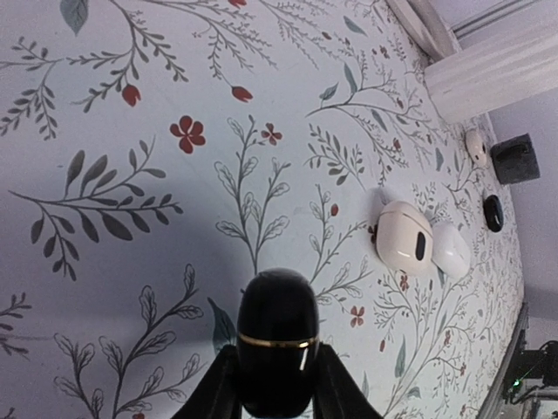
In the photo, the charging case at (404, 236) is found to the right of the gripper.
The remaining forward travel before the fingers are even with the charging case at (404, 236) is 8.4 cm.
